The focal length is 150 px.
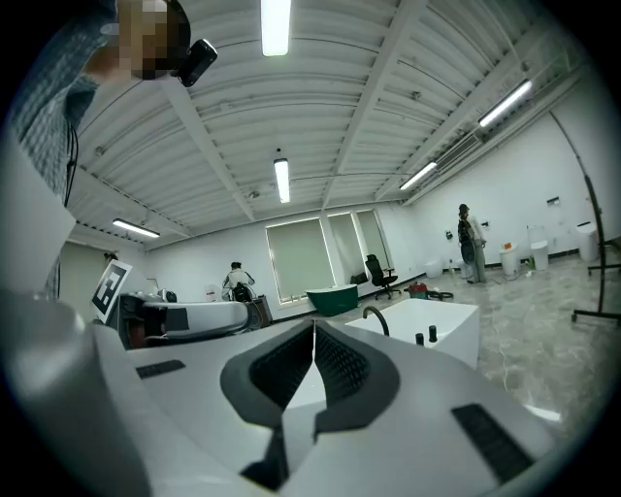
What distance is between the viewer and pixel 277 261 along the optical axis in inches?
153.18

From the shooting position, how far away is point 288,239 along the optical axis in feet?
13.280

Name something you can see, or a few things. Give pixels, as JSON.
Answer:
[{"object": "white ribbed panel ceiling", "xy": [388, 98]}]

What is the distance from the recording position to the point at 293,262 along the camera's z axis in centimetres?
396.0

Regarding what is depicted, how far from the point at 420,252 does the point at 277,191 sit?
4959 mm

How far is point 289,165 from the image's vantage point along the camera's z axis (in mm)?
2341

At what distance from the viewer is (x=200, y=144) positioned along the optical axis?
121.4 cm

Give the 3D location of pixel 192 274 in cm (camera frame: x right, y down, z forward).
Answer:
(-340.5, 76.9, 339.0)

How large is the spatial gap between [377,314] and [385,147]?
2.971 m

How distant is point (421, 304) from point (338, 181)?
294.8 cm

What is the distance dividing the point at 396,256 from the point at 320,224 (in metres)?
2.653

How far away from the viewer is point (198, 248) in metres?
3.547

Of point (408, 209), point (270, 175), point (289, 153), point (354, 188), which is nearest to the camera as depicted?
point (289, 153)

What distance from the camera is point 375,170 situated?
9.956 feet

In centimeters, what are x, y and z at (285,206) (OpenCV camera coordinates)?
(-74.4, -110.3, 382.3)

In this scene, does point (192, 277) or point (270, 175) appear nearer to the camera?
point (270, 175)

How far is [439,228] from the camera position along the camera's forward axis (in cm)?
368.0

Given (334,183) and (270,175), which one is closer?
(270,175)
